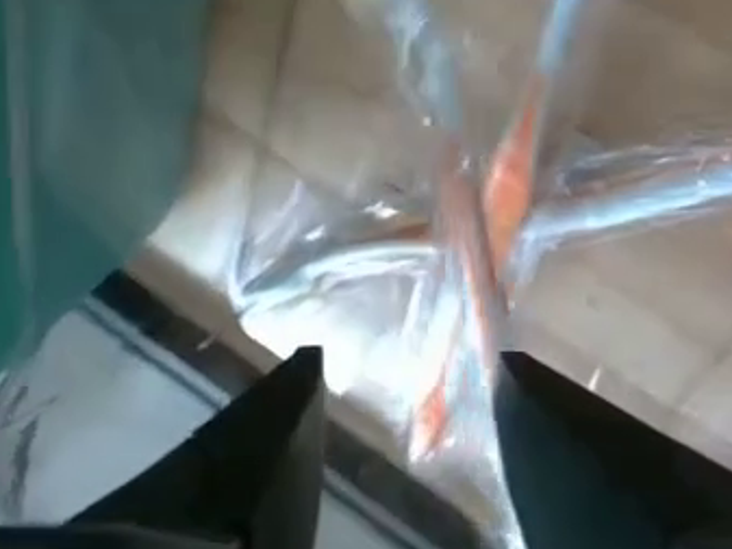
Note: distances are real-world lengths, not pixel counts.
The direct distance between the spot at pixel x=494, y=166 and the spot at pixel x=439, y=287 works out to 0.04 m.
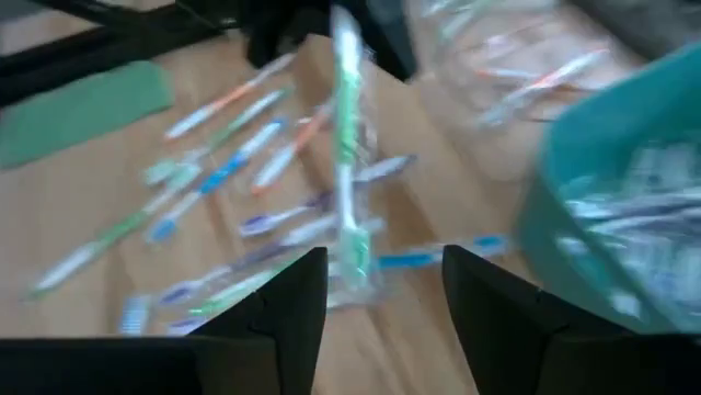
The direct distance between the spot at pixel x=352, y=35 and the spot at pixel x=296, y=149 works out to 0.19 m.
